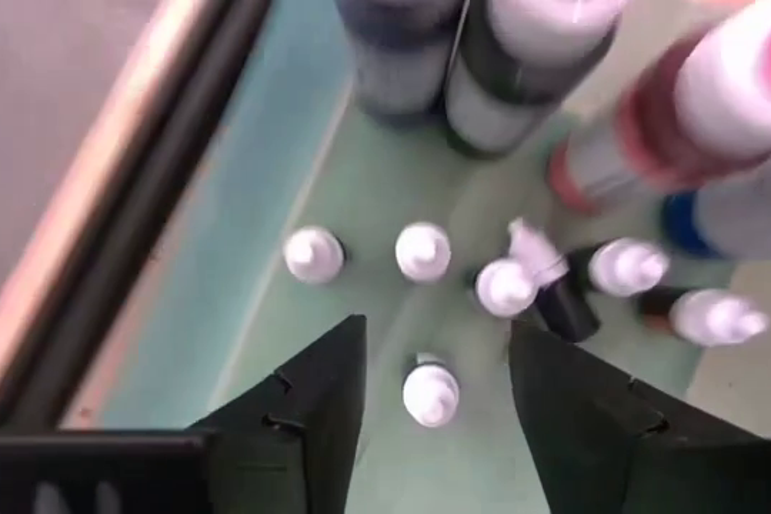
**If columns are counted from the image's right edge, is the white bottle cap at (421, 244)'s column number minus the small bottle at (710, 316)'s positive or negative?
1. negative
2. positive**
2

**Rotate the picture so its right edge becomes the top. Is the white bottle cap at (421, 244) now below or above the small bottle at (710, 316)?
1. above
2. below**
2

